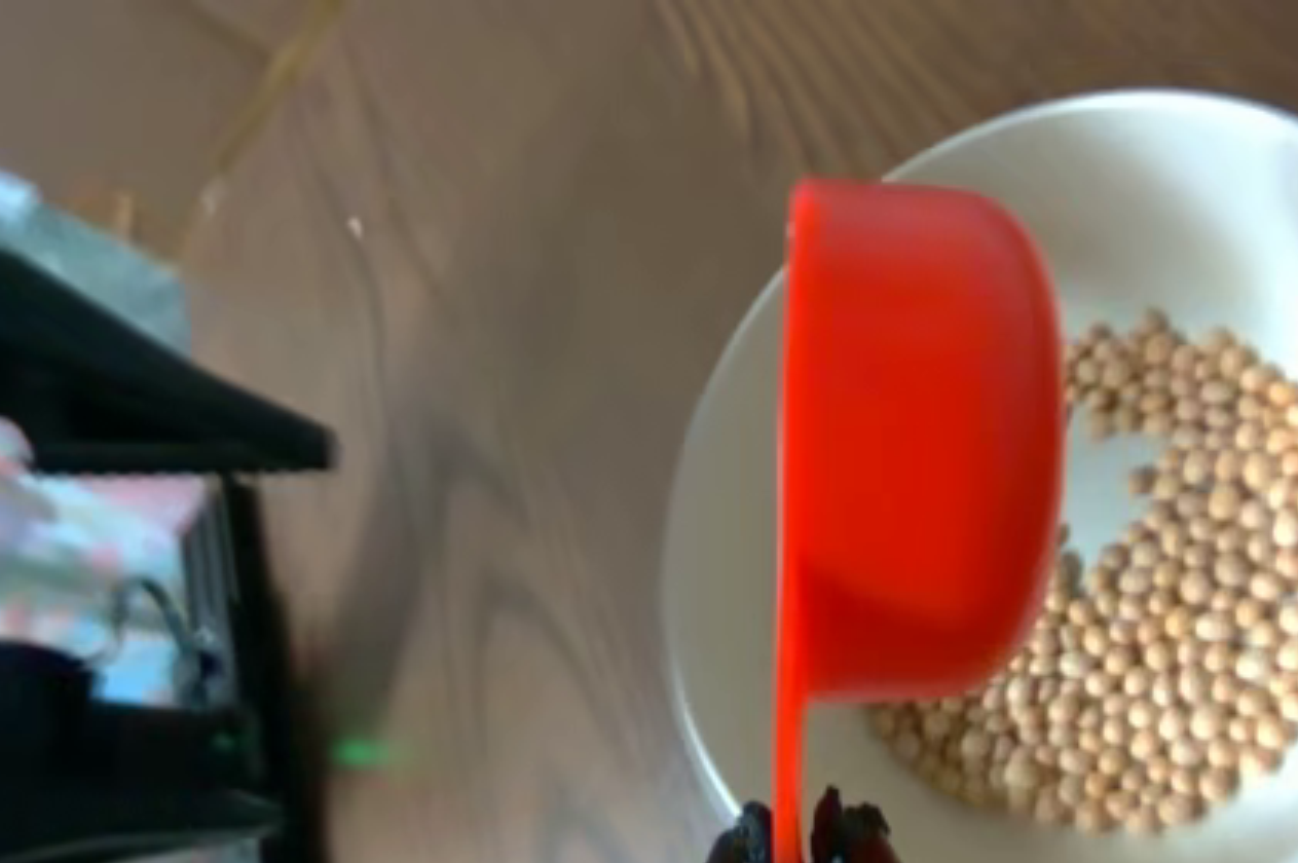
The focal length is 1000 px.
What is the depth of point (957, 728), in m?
0.245
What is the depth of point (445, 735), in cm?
45.5
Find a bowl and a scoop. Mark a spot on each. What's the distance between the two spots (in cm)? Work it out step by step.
Bowl: at (1203, 211), depth ~ 22.4 cm
Scoop: at (923, 405), depth ~ 10.1 cm
Offset in the image plane ~ 10.3 cm
Depth offset = 22.4 - 10.1 = 12.3 cm
Straight-line distance = sqrt(offset in the image plane**2 + depth offset**2) = sqrt(10.3**2 + 12.3**2) = 16.0 cm
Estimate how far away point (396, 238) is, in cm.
60.5
